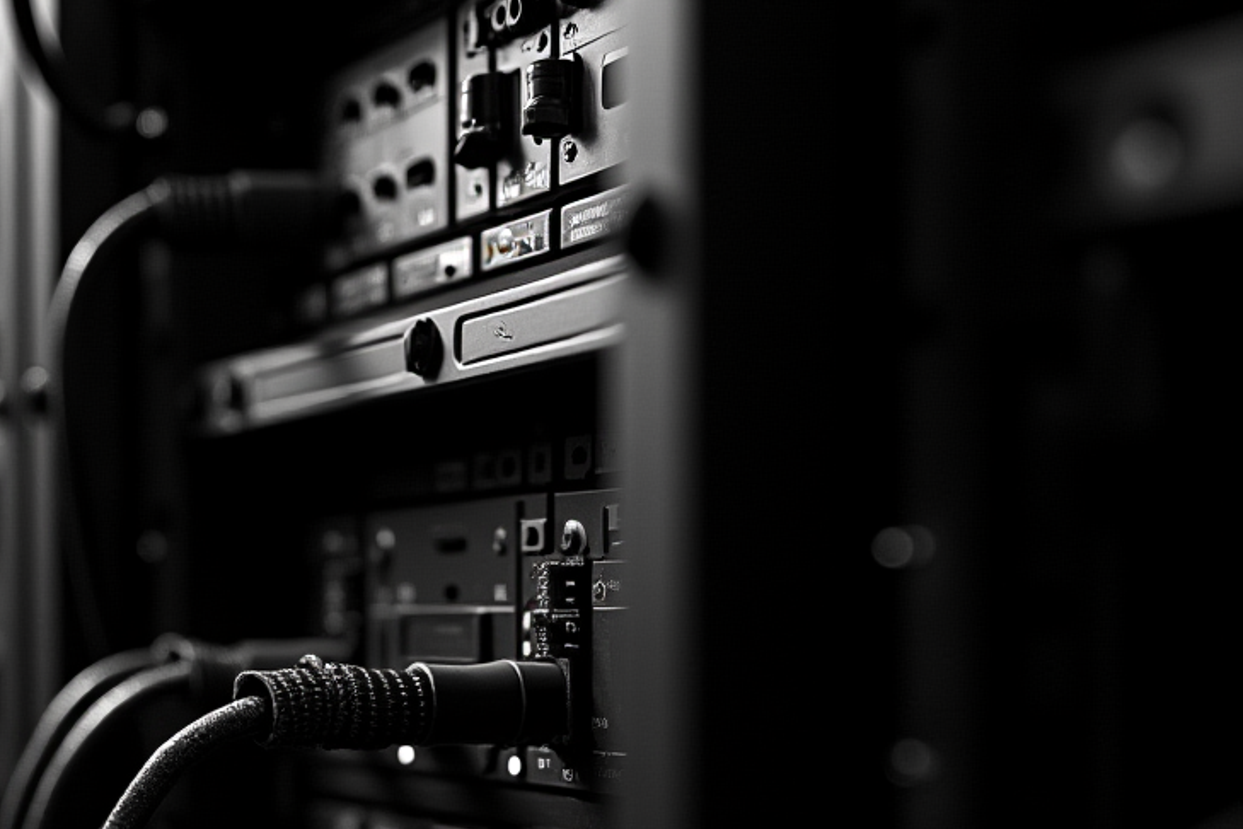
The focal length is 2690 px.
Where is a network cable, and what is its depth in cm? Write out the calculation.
Location: (176, 222)
Opposite edges: (86, 642), (225, 173)
Size in pixels = sqrt((225 - 86)^2 + (642 - 173)^2) = 489 px
Real size: about 12.0 cm
Depth = focal length * real size / size in pixels = 2690 * 12.0 / 489 = 66.0 cm
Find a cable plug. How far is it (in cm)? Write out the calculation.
Location: (413, 703)
Opposite edges: (234, 696), (570, 703)
Size in pixels = sqrt((570 - 234)^2 + (703 - 696)^2) = 336 px
Real size: about 7.2 cm
Depth = focal length * real size / size in pixels = 2690 * 7.2 / 336 = 57.6 cm
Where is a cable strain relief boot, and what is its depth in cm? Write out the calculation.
Location: (340, 705)
Opposite edges: (232, 696), (432, 710)
Size in pixels = sqrt((432 - 232)^2 + (710 - 696)^2) = 200 px
Real size: about 4.3 cm
Depth = focal length * real size / size in pixels = 2690 * 4.3 / 200 = 57.8 cm
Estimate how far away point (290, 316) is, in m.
0.694
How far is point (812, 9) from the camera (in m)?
0.470
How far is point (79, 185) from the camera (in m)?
0.702
